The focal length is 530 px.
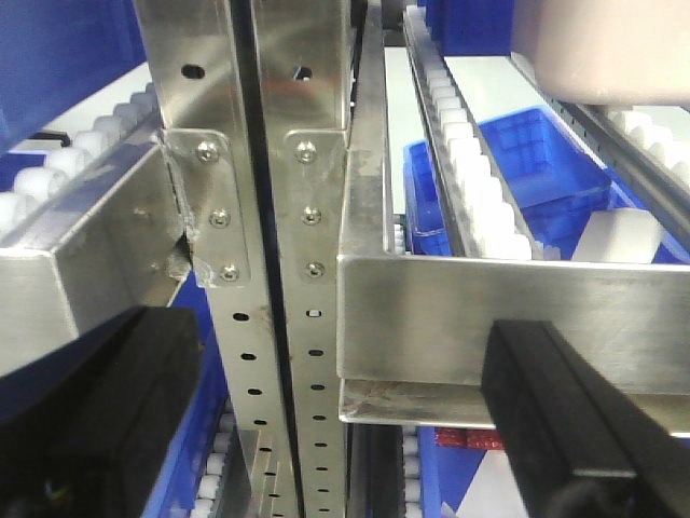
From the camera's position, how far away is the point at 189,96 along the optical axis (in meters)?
0.277

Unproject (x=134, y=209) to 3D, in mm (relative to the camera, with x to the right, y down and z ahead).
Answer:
(-110, -14, 293)

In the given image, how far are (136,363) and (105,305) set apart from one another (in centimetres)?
17.6

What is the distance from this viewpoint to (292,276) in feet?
1.129

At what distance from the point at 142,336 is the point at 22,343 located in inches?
5.94

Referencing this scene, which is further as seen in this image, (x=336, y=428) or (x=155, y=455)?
(x=336, y=428)

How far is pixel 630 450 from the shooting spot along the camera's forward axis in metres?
0.074

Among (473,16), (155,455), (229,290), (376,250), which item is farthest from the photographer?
(473,16)

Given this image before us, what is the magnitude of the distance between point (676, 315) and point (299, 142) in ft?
0.635

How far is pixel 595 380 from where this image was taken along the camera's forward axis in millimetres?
91

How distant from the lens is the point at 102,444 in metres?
0.075

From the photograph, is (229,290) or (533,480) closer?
(533,480)

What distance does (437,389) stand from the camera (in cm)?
24.3

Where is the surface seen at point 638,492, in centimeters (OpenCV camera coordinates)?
(4.0, 3.4, 6.9)

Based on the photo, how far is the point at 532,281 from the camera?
21.2cm

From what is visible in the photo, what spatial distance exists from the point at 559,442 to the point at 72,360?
0.077 meters

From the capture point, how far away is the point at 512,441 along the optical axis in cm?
9.8

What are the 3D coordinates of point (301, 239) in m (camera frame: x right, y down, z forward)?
(-0.019, 0.002, 0.321)

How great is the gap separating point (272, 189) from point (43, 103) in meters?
0.208

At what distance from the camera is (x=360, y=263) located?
8.34 inches

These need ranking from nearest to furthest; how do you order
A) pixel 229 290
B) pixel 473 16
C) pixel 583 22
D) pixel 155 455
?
pixel 155 455 < pixel 229 290 < pixel 583 22 < pixel 473 16

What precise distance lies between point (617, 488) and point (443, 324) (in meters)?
0.156

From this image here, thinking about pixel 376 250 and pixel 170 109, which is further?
pixel 170 109
